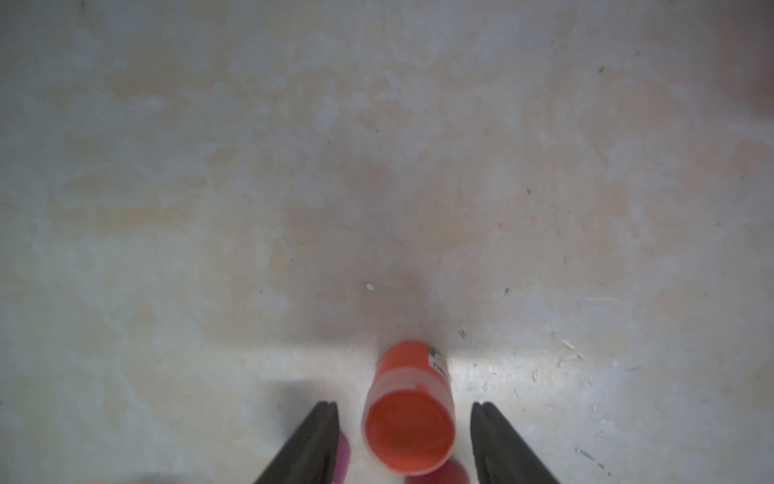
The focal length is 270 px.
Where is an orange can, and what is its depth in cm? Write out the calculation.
Pixel: (409, 405)
Edge pixels: (365, 408), (453, 408)
Size in pixels = 453 - 365 = 88 px
True size ≈ 2.9 cm
Distance = focal length × true size / size in pixels = 270 × 2.9 / 88 = 8.9 cm
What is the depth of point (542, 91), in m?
0.094
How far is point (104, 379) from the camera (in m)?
0.132
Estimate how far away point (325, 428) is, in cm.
8.2
